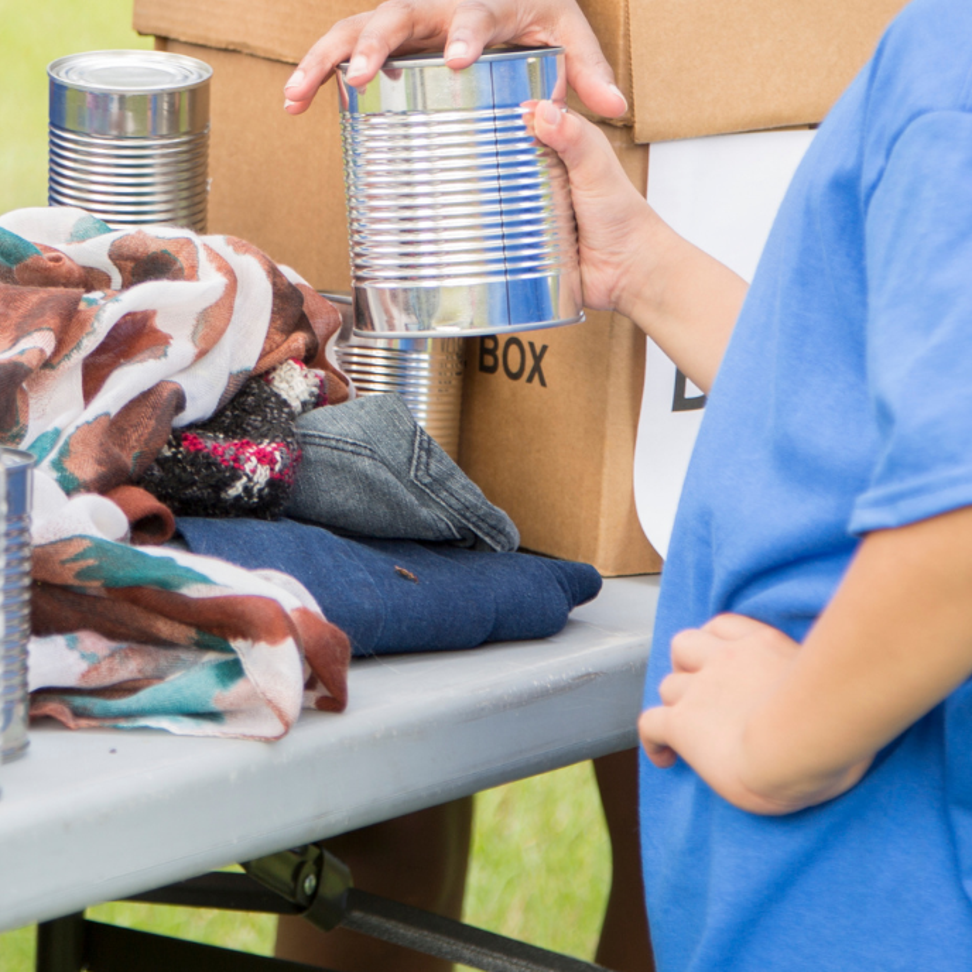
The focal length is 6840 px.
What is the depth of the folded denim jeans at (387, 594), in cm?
294.2
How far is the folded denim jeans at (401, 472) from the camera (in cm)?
298.7
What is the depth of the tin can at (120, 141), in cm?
316.7
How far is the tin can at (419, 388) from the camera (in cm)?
312.6
